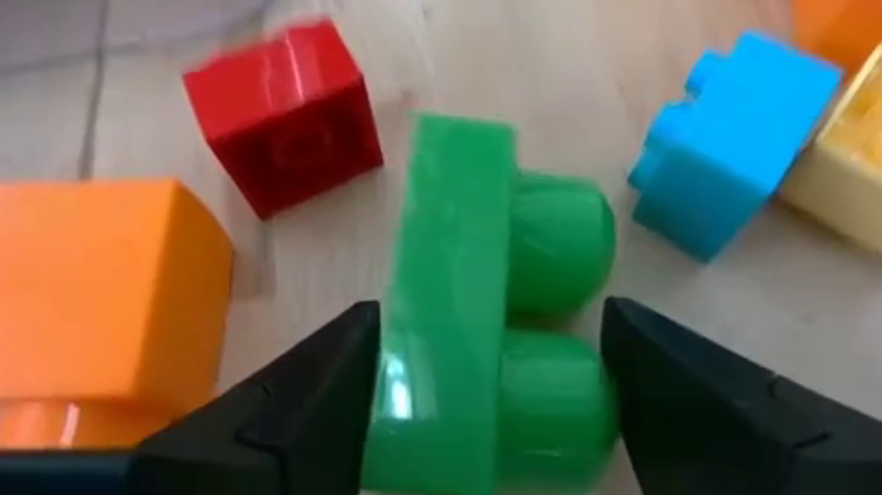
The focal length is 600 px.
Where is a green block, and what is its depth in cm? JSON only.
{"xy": [492, 416], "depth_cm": 8.2}
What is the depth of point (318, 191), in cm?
13.6
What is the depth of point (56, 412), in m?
0.090
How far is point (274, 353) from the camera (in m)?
0.121
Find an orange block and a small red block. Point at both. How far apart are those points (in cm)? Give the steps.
Orange block: pixel (39, 292), depth ≈ 9.6 cm
Small red block: pixel (278, 93), depth ≈ 11.2 cm
Gap across the image ≈ 5.0 cm
Depth gap = 11.2 - 9.6 = 1.6 cm
Straight-line distance = √(gap across the image² + depth gap²) = √(5.0² + 1.6²) = 5.2 cm
